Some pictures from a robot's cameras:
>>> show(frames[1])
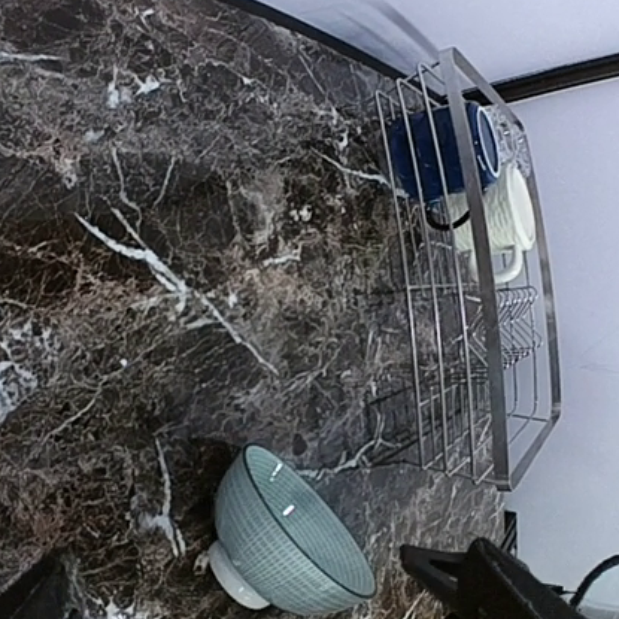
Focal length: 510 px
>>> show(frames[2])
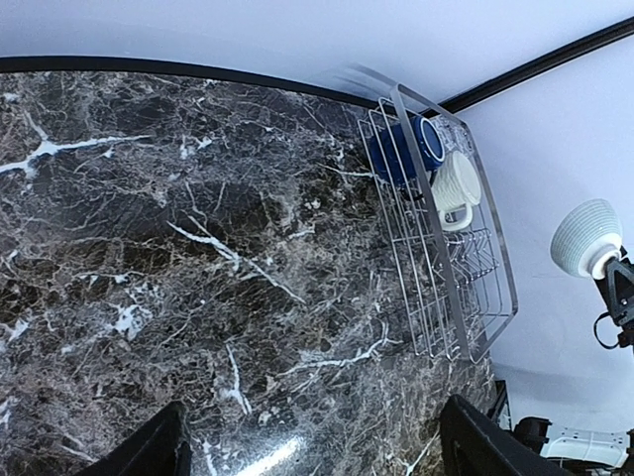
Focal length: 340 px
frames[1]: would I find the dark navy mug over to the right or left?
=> right
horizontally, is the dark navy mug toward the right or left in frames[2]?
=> right
